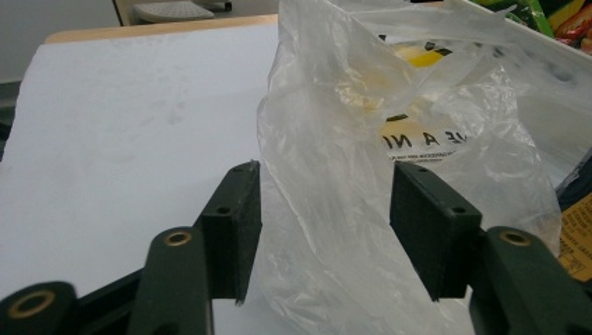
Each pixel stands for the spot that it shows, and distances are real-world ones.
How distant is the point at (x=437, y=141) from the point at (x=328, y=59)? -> 16.3 centimetres
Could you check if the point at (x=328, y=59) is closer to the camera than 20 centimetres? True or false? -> True
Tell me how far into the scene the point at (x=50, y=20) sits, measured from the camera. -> 108.4 centimetres
